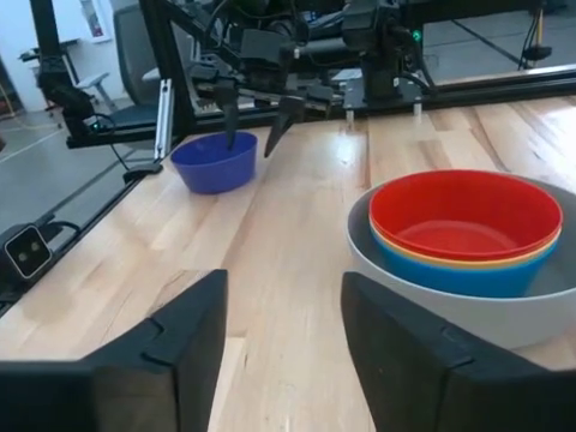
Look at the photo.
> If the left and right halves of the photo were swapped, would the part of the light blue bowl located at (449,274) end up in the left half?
Yes.
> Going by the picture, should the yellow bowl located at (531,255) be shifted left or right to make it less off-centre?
Left.
